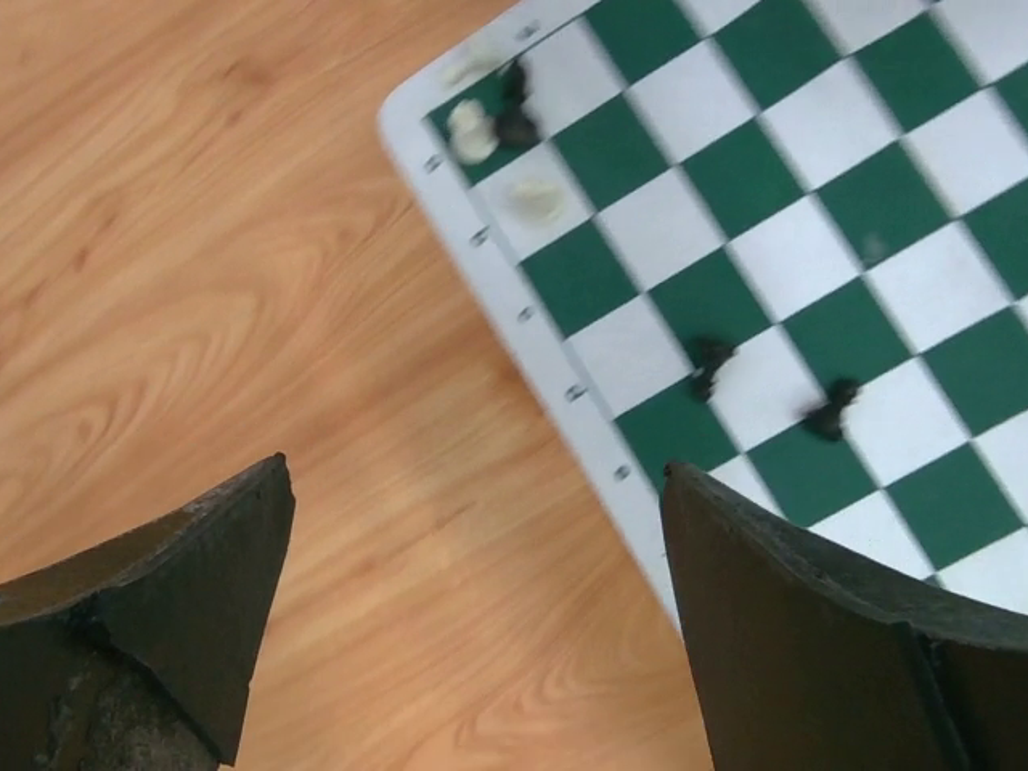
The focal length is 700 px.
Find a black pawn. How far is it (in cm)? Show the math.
Position in the image: (823, 421)
Endpoints: (820, 437), (841, 379)
Size in pixels = √((841 − 820)² + (437 − 379)²) = 62 px
True size ≈ 2.4 cm
Depth = focal length × true size / size in pixels = 700 × 2.4 / 62 = 27.1 cm
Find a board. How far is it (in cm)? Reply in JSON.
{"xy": [852, 169], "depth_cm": 26.4}
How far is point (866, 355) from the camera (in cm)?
26.3
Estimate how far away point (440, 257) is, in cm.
29.0
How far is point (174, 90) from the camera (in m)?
0.309
